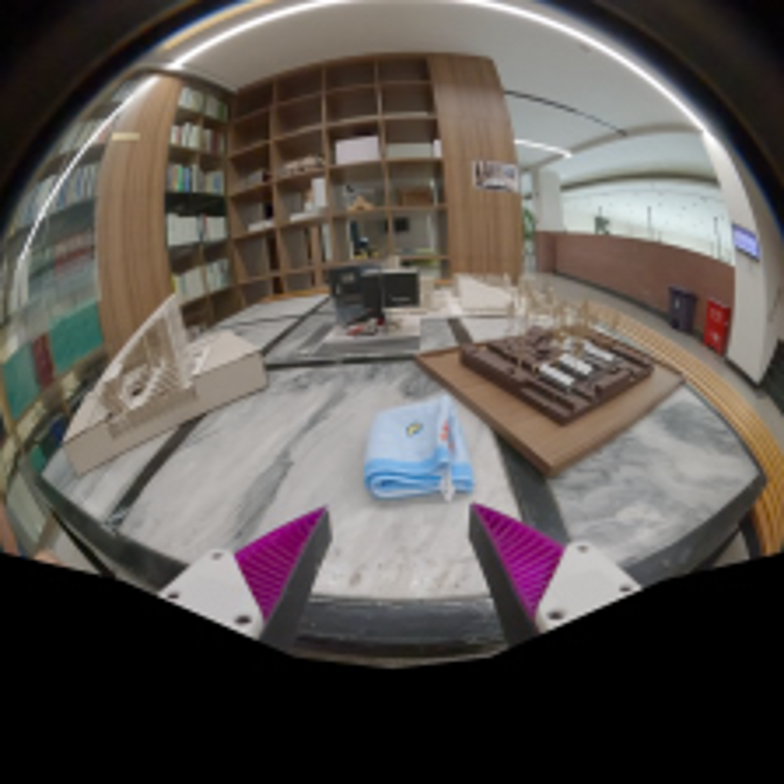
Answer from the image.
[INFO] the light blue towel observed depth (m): 0.37
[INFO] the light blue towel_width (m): 0.12
